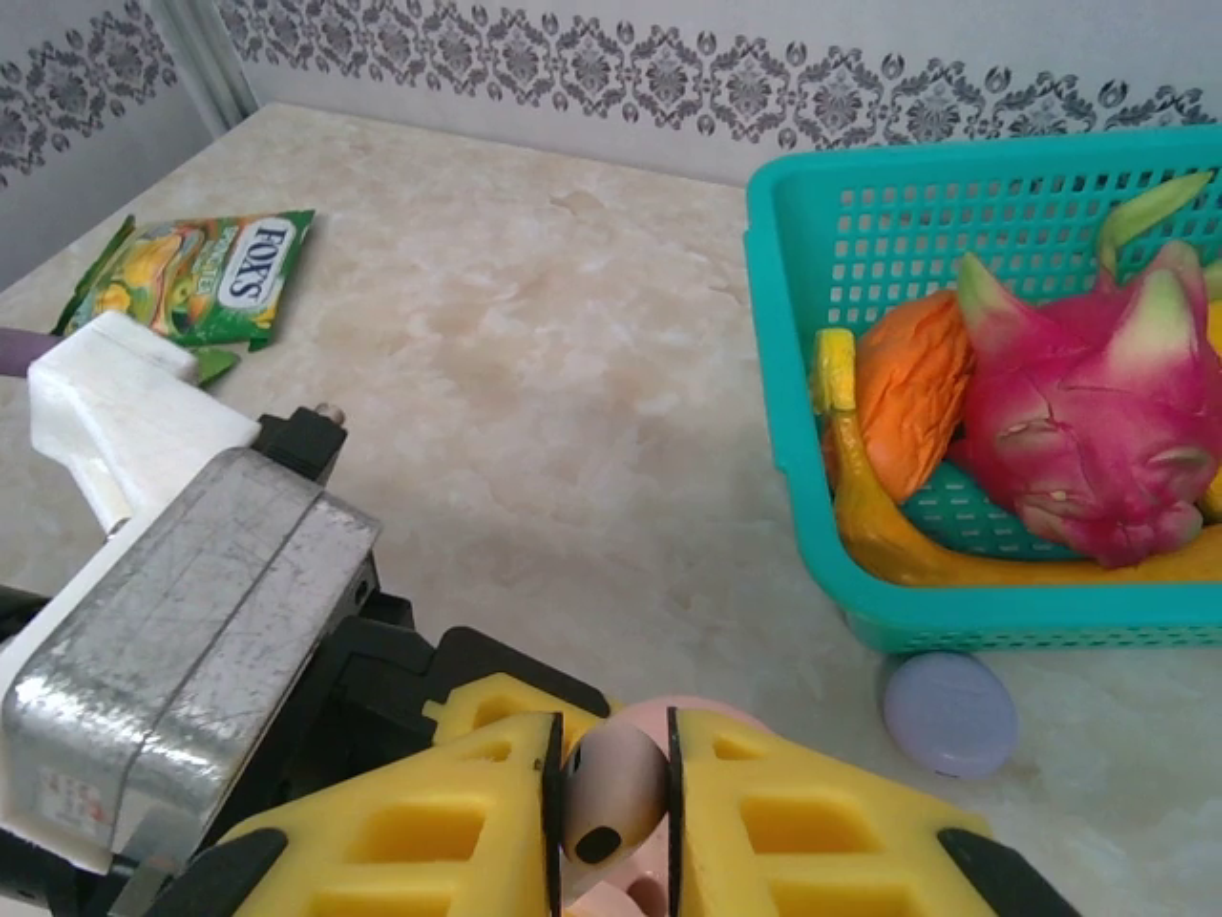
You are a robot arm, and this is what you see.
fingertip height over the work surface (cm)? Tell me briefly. The tips are 22.4 cm up.
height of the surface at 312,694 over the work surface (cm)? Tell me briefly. Its height is 18.8 cm.
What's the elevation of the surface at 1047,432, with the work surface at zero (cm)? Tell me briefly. It's 8.0 cm up.
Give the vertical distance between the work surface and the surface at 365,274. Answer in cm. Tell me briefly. Its height is 0.0 cm.
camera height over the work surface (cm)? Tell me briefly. It's 31.9 cm up.
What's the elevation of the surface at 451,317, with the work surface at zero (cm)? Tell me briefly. It's 0.0 cm up.
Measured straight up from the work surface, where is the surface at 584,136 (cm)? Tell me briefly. It's 1.7 cm up.
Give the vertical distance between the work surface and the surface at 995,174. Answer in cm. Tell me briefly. It's 9.6 cm up.
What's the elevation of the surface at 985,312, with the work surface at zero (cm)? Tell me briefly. Its height is 8.6 cm.
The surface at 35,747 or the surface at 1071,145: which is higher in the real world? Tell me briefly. It's the surface at 35,747.
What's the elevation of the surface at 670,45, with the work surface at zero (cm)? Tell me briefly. Its height is 9.3 cm.
